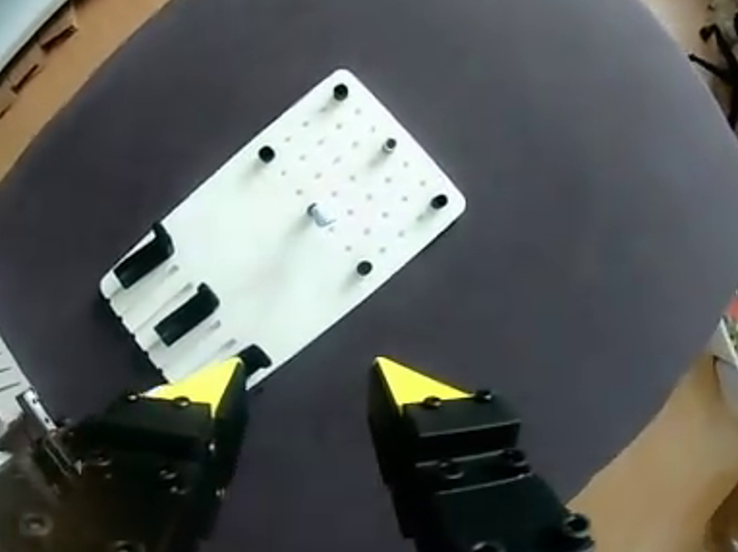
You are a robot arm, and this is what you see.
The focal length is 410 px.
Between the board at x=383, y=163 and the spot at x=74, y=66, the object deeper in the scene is the spot at x=74, y=66.
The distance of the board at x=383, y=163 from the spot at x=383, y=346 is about 15.2 cm.
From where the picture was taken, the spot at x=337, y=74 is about 31.5 cm away.
